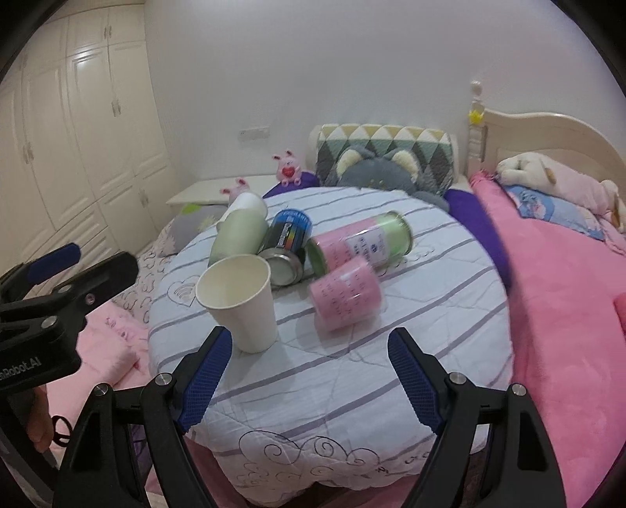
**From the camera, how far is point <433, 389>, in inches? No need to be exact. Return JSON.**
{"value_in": 3}

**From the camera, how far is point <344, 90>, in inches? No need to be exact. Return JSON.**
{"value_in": 38}

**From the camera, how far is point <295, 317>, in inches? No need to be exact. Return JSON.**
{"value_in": 11}

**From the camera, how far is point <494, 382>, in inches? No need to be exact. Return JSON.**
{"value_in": 7}

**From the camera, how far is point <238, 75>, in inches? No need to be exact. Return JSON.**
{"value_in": 42}

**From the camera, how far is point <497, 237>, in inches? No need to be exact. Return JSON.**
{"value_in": 23}

